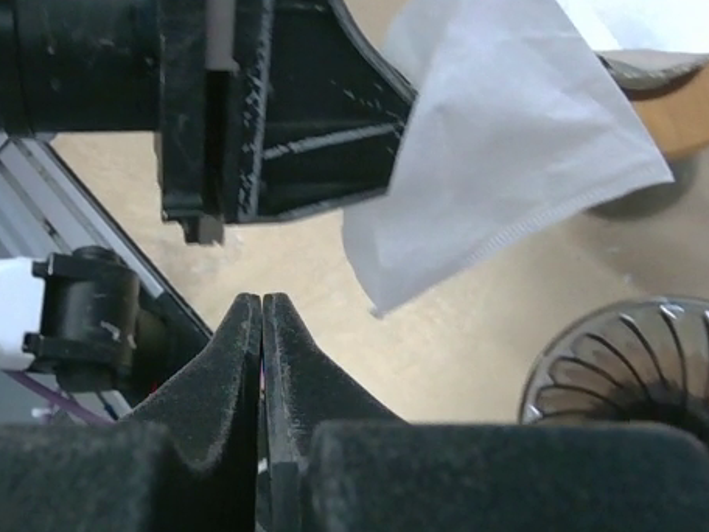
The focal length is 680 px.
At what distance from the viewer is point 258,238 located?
55.3cm

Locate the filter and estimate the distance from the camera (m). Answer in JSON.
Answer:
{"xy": [499, 148], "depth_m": 0.207}

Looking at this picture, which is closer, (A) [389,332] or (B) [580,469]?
(B) [580,469]

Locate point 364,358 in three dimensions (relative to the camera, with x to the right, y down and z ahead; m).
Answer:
(0.005, 0.067, 0.501)

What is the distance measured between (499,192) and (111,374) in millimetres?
299

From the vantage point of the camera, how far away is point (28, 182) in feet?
2.08

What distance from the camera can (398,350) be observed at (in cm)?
49.6

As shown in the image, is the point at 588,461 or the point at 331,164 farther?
the point at 331,164

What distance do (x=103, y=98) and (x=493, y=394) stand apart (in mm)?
370

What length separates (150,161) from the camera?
1.993ft

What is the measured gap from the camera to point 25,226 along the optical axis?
24.27 inches

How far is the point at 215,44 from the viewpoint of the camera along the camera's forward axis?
153 mm

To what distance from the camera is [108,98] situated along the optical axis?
16.0 cm

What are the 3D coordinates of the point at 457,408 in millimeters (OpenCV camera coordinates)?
(68, 96, 475)

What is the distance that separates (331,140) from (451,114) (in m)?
0.04

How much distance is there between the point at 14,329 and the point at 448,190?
290 millimetres

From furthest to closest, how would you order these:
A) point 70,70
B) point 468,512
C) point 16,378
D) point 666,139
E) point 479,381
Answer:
point 16,378 > point 479,381 > point 666,139 > point 70,70 > point 468,512

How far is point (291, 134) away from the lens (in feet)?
0.63

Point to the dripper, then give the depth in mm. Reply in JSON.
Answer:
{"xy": [700, 413], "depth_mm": 309}
